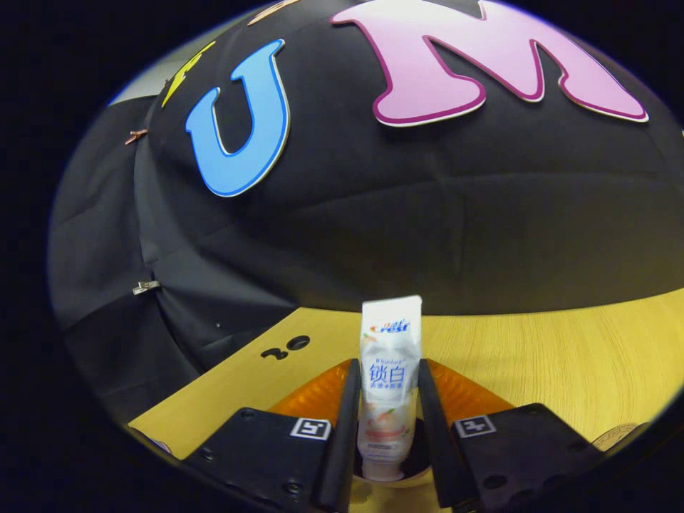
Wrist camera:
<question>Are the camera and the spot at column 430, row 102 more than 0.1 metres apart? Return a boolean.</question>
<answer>True</answer>
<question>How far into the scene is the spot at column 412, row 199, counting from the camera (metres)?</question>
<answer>The spot at column 412, row 199 sits about 0.256 metres away.</answer>
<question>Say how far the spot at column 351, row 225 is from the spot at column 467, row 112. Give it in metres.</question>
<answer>Looks like 0.224 metres.</answer>
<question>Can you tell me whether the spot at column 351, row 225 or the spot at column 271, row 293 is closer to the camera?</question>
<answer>The spot at column 351, row 225 is nearer.</answer>
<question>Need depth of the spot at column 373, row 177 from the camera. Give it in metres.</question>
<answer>I'd say 0.261 metres.</answer>
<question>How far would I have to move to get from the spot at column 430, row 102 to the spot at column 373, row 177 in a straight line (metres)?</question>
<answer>I'd say 0.123 metres.</answer>
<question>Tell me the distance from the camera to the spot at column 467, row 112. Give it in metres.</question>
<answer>About 0.160 metres from the camera.</answer>
